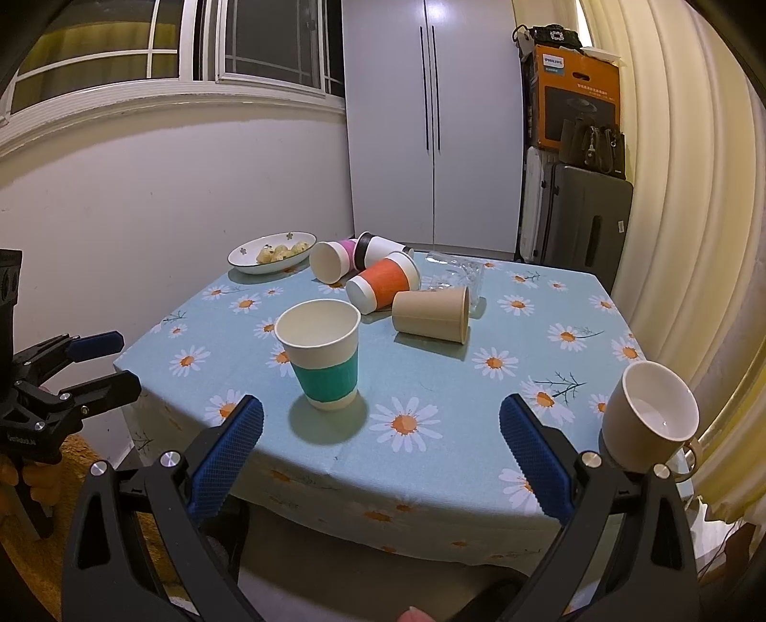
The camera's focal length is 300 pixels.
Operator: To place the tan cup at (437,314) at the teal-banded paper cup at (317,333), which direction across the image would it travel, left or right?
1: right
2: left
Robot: 2
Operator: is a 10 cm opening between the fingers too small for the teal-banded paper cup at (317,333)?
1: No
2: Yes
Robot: 1
